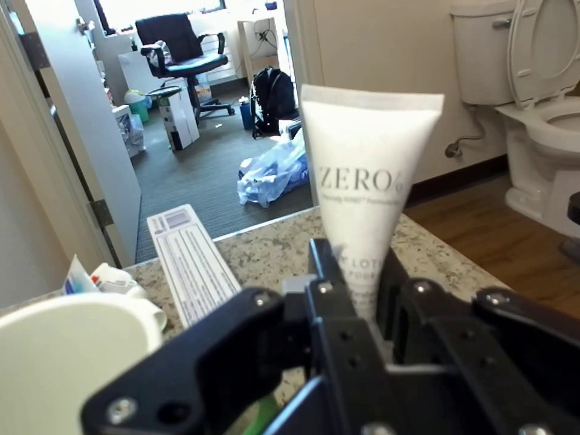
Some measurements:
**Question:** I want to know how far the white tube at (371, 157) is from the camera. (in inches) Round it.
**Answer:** 6 inches

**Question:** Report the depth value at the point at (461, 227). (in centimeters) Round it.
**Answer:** 178 centimeters

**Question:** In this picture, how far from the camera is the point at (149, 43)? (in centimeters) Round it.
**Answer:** 317 centimeters

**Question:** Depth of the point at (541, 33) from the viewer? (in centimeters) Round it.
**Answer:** 148 centimeters

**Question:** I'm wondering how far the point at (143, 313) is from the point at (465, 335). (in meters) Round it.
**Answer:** 0.09 meters

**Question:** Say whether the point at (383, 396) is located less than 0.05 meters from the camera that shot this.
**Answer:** no

